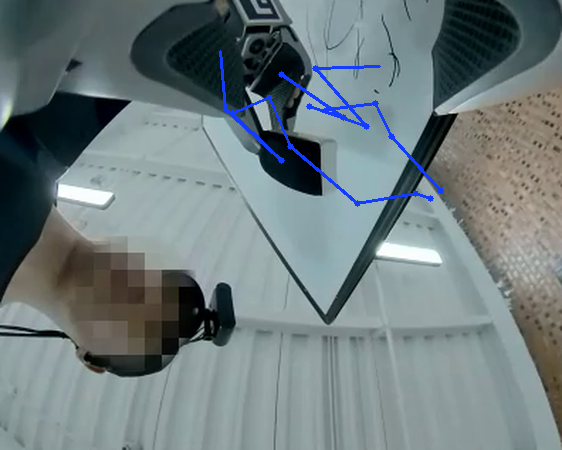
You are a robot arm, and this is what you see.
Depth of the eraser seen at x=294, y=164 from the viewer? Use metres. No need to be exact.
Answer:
0.2 m, roughly.
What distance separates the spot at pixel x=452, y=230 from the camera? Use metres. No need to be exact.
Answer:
Estimated at 2.2 m.
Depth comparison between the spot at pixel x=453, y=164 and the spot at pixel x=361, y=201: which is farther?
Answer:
Farther: the spot at pixel x=453, y=164
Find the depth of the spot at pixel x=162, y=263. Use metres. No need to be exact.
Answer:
Somewhere near 1.9 m.
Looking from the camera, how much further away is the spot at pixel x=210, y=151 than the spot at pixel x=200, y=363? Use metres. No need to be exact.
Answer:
It's 2.1 m farther away.
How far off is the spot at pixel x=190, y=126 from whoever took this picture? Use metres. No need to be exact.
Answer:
Estimated at 4.2 m.
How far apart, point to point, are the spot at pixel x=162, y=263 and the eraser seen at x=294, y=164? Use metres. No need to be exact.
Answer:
Approximately 2.1 m.
